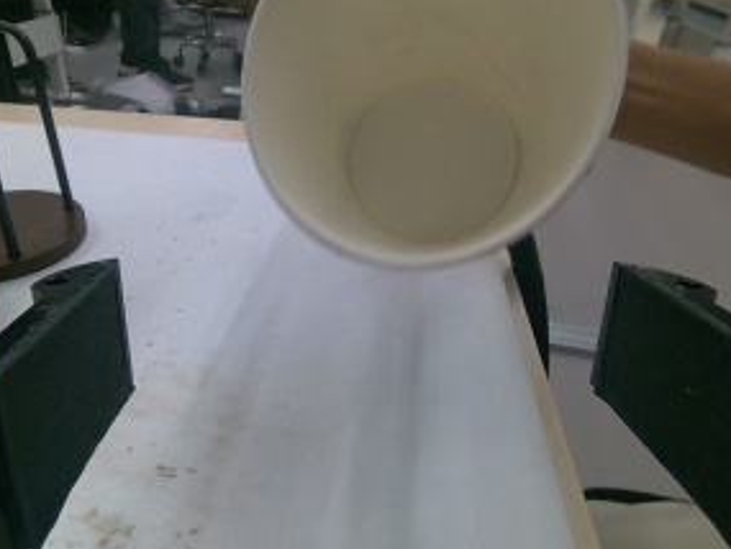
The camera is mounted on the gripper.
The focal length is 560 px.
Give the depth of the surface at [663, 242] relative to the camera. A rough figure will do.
about 84 inches

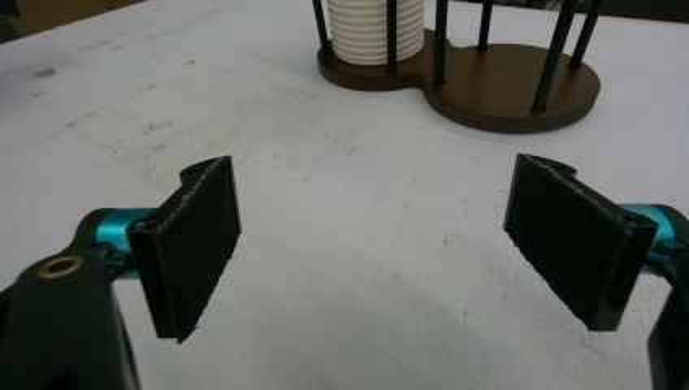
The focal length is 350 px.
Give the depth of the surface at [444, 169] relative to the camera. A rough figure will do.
about 7 inches

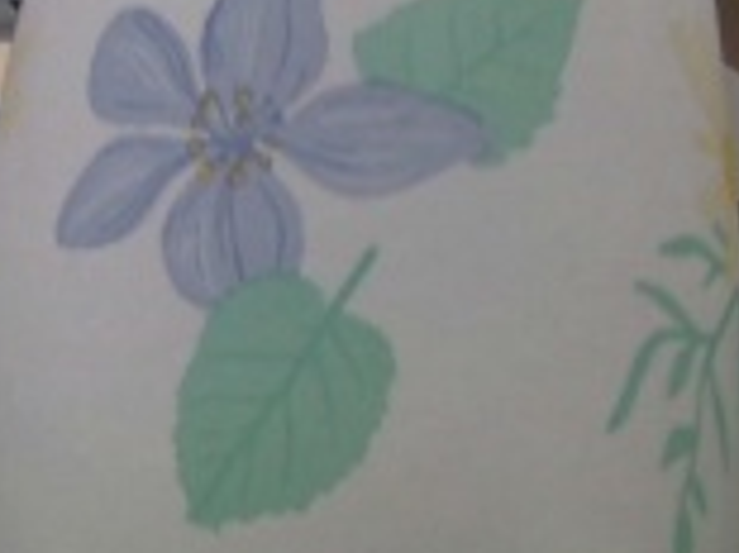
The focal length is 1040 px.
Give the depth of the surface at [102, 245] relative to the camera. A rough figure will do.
about 3 inches

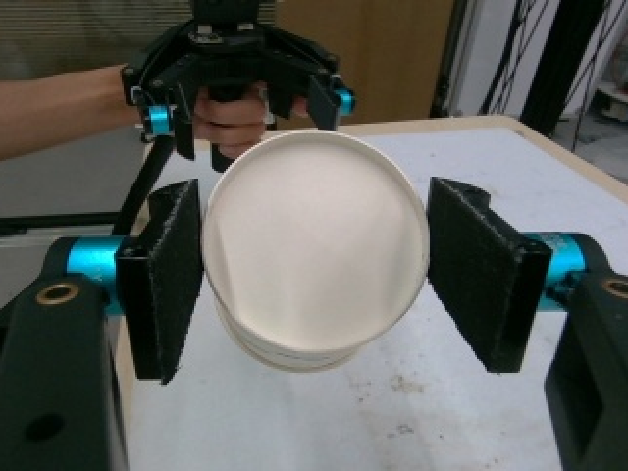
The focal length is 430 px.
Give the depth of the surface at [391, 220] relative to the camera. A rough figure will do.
about 4 inches

